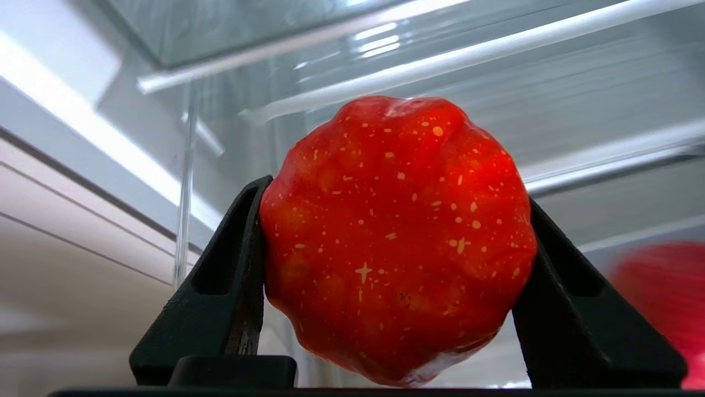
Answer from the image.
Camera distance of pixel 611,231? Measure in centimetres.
32.3 cm.
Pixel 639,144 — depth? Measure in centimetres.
32.4 cm.
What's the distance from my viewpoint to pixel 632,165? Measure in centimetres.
34.4 cm.
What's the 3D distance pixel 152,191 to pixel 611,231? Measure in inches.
15.4 in.
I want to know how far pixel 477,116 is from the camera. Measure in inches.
13.5 in.
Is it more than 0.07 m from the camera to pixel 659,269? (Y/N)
Y.
